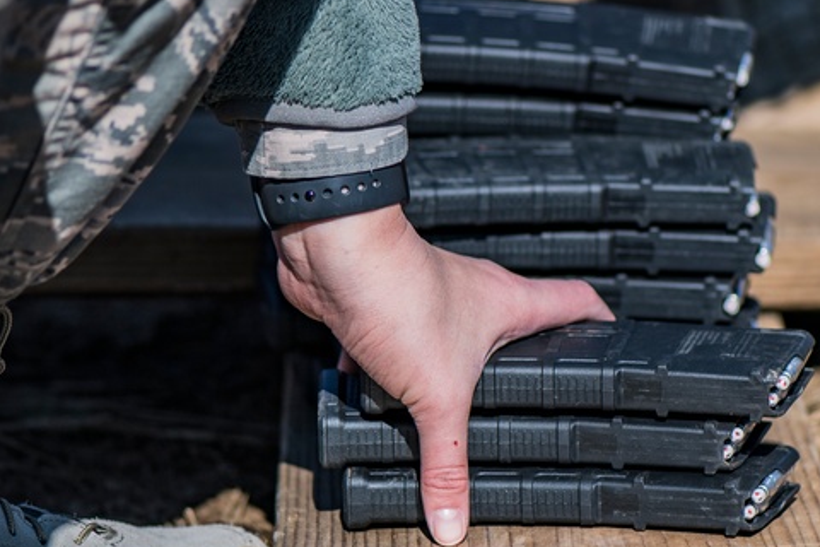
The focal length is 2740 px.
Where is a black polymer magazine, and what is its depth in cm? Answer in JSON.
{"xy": [590, 498], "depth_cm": 112.9}
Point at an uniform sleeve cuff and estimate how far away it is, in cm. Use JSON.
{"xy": [318, 149], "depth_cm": 105.0}
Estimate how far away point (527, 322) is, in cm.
114.1
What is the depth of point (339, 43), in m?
1.04
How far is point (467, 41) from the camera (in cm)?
131.2
